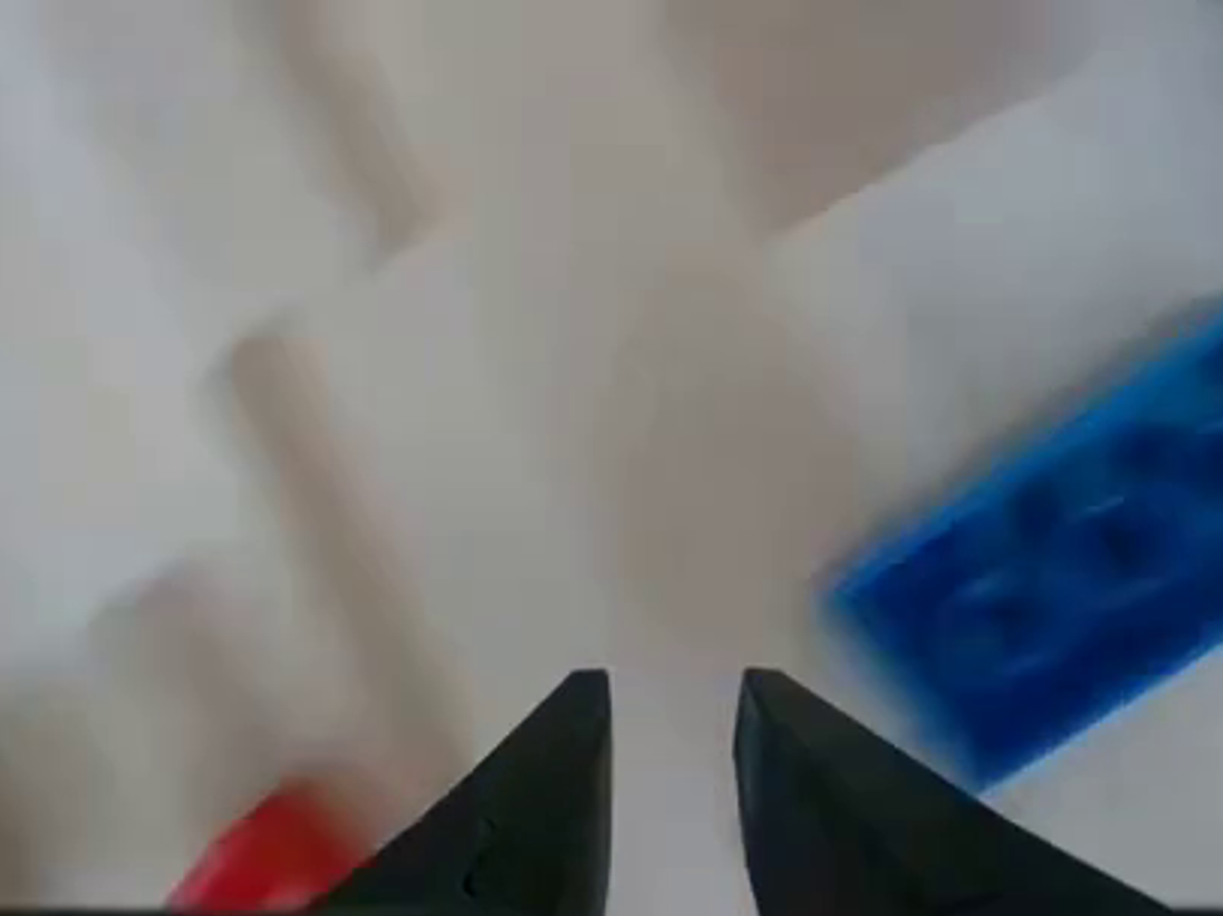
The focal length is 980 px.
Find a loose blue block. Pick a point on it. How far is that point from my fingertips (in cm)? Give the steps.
Where the fingertips would meet: at (676, 714), depth ≈ 10.9 cm
Loose blue block: at (1143, 525), depth ≈ 12.7 cm
Ahead = object depth − fingertip depth = 12.7 − 10.9 = 1.8 cm
Right of the fingertips ≈ 6.3 cm
Down from the fingertips ≈ -2.1 cm
Total distance = √(ahead² + right² + down²) = √(1.8² + 6.3² + (-2.1)²) = 6.9 cm
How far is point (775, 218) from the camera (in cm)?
13.0
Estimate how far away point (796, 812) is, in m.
0.089
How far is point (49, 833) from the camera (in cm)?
16.9
